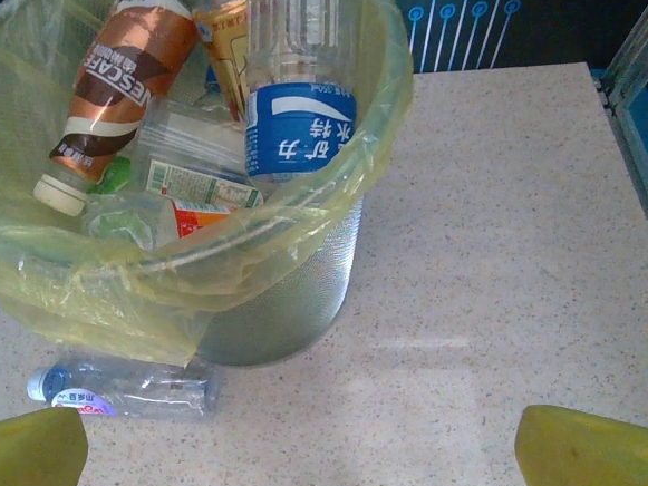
If the white cap near (35, 387) gets towed away from the middle of the image, which side goes first, right or left?

left

Suppose the image is cut down the middle and the two halves trade places. Would the white cap near (35, 387) then sit in the right-hand half?

yes

